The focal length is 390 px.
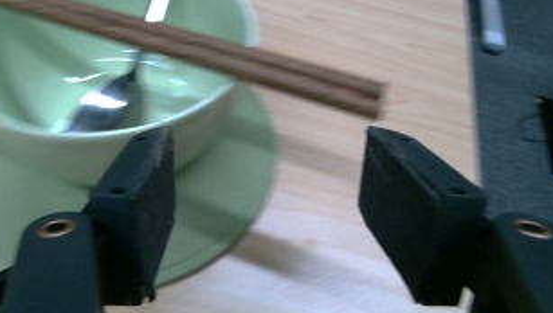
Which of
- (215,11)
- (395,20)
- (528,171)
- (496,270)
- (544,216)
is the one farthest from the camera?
(528,171)

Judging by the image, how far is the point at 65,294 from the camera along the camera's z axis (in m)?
0.05

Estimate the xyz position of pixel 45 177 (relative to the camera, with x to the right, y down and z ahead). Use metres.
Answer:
(-0.109, 0.010, 0.174)

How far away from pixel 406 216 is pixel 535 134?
53.31 inches

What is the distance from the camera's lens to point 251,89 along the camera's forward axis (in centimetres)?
23.1

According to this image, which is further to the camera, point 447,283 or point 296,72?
point 296,72

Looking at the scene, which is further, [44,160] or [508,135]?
[508,135]

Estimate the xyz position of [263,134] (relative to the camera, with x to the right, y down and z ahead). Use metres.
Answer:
(-0.007, -0.012, 0.211)

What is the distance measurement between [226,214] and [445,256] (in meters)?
0.12

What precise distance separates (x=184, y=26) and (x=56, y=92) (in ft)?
0.24

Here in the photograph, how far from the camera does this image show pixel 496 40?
1429mm

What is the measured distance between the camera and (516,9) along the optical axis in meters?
1.66

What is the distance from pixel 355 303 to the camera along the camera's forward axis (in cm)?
16.9

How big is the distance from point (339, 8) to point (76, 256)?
0.29 m

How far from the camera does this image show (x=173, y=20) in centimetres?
20.1

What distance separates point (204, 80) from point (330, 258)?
109mm

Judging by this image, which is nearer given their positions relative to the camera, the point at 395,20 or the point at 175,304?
the point at 175,304

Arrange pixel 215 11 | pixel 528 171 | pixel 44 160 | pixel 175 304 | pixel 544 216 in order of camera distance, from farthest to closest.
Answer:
pixel 528 171 → pixel 544 216 → pixel 215 11 → pixel 175 304 → pixel 44 160

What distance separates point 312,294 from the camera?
0.17 meters

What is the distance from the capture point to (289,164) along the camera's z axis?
20.7 centimetres

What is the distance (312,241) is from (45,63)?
0.15 meters

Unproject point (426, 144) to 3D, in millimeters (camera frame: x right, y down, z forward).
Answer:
(84, -7, 232)

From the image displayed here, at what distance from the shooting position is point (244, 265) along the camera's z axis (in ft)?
0.56
